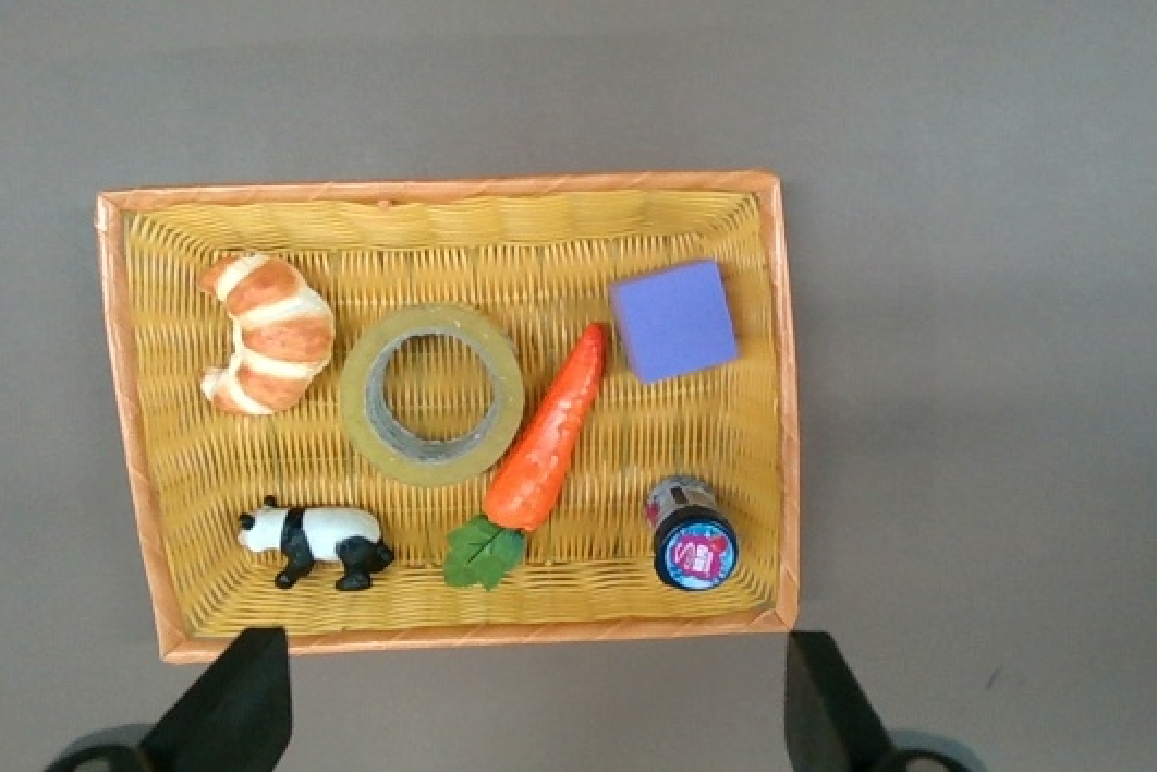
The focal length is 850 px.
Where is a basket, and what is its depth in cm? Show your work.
Position in the image: (524, 249)
Opposite edges: (122, 428), (795, 393)
Size in pixels = √((795 − 122)² + (428 − 393)²) = 674 px
True size ≈ 39.8 cm
Depth = focal length × true size / size in pixels = 850 × 39.8 / 674 = 50.2 cm
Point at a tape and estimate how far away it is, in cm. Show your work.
Position in the image: (417, 461)
Opposite edges: (340, 394), (524, 394)
Size in pixels = 524 − 340 = 184 px
True size ≈ 11.1 cm
Depth = focal length × true size / size in pixels = 850 × 11.1 / 184 = 51.3 cm
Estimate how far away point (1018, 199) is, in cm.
57.1
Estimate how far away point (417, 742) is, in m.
0.597
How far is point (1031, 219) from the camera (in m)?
0.574
